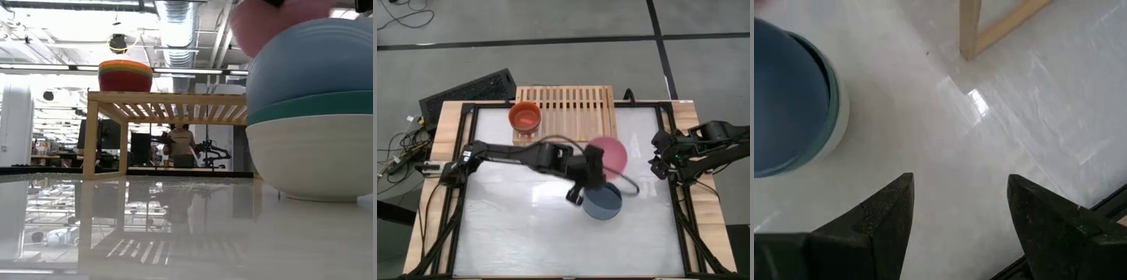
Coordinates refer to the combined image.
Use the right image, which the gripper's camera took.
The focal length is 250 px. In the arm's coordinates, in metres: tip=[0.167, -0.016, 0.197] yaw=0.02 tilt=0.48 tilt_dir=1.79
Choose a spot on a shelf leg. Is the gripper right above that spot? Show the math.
Shelf leg: pixel (971, 31)
Where the gripper would land: (964, 175)
Gap right in the image ≈ 0.009 m
Gap up in the image ≈ 0.147 m
Image right, in the arm's axes = (cos(yaw), sin(yaw)) = (cos(0.02), sin(0.02)) = (1.000, 0.020)
Image up, in the arm's axes = (-sin(yaw), cos(yaw)) = (-0.020, 1.000)
Move = gap right × image right + gap up × image up = 0.009 × (1.000, 0.020) + 0.147 × (-0.020, 1.000) = (0.006, 0.147) m
New position = tip + move = (0.167, -0.016) + (0.006, 0.147) = (0.173, 0.131) m
Distance to move = √(0.006² + 0.147²) = 0.147 m
Lined up (within 0.02 m)? 0.147 ≥ 0.02, so no
